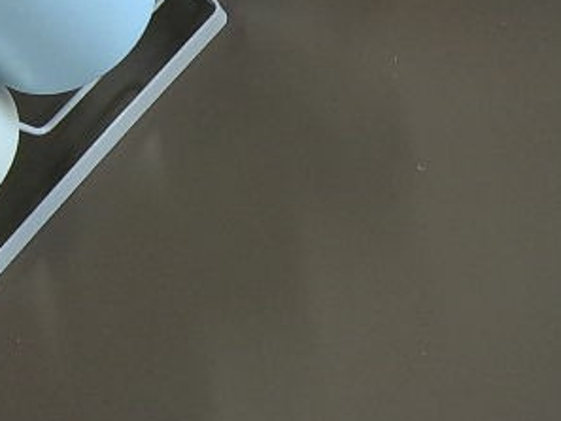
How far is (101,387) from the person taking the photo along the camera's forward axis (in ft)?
1.314

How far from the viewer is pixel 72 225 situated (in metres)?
0.416

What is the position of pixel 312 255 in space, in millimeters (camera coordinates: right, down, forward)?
(14, 20, 390)

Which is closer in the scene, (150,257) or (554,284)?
(554,284)

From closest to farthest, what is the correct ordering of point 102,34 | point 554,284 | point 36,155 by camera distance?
point 102,34 < point 554,284 < point 36,155

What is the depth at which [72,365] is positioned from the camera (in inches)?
15.94

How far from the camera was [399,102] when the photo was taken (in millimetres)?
394

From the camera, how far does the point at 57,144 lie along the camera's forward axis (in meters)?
0.421

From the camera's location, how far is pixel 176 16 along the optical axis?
0.419 meters

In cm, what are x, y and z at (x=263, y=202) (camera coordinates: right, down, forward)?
(-0.7, -0.3, 39.9)

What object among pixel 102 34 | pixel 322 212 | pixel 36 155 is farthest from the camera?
pixel 36 155

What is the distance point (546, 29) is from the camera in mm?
386

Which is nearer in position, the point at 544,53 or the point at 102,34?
the point at 102,34

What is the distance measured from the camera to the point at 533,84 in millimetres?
383

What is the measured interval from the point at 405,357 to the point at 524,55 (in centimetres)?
14.5

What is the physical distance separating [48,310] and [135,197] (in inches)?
2.49

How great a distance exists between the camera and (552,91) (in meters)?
0.381

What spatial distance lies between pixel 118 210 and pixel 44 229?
0.036 meters

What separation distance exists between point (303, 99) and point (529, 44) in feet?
0.349

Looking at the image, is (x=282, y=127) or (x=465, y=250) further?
(x=282, y=127)

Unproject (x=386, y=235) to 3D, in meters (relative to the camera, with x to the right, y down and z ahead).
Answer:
(0.046, 0.011, 0.385)

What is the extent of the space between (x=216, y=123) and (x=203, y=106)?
11 millimetres

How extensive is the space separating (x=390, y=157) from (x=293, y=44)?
72 millimetres
